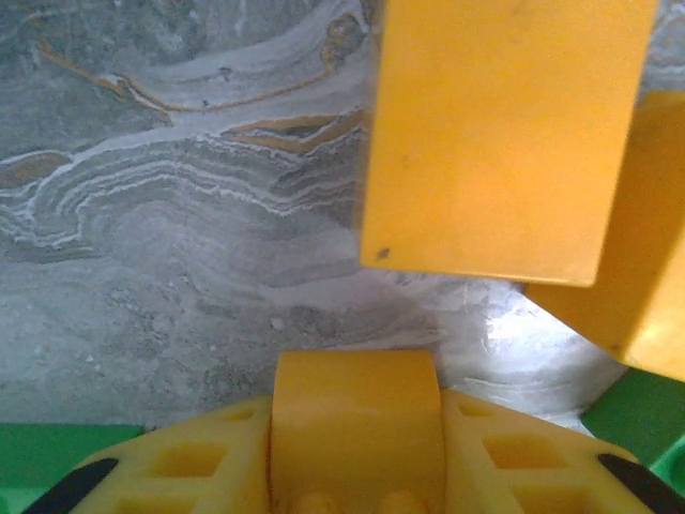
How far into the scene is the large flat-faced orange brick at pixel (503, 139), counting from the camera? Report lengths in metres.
About 0.051 m.
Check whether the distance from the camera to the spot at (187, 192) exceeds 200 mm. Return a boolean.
False
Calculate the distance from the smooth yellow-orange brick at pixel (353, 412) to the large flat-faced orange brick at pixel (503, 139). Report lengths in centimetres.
About 5.2 cm.
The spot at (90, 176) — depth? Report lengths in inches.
About 3.2 in.
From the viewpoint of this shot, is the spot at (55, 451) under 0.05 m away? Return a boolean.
False
